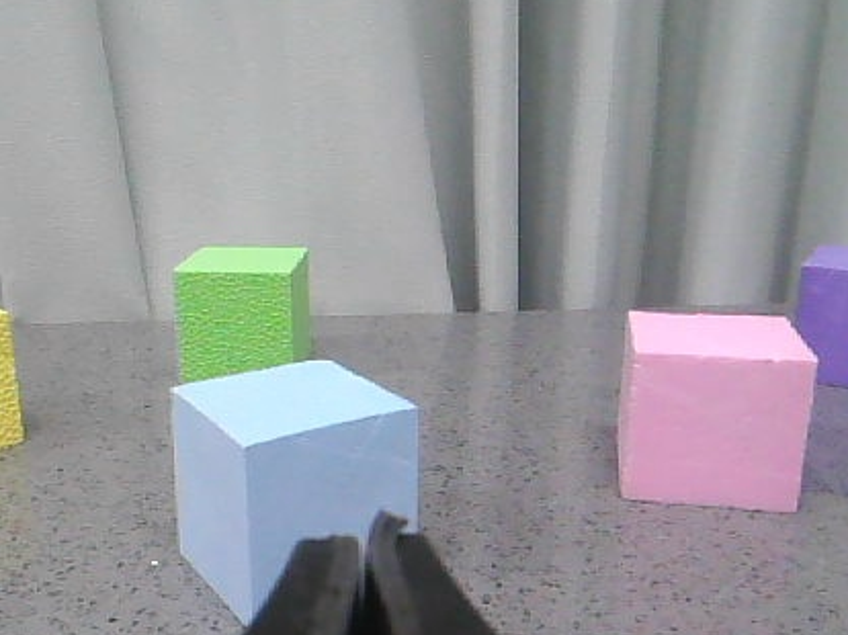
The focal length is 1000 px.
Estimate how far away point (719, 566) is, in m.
0.34
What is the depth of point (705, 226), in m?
0.66
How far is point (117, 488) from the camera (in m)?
0.40
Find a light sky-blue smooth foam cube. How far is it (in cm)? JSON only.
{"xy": [291, 453], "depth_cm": 29.1}
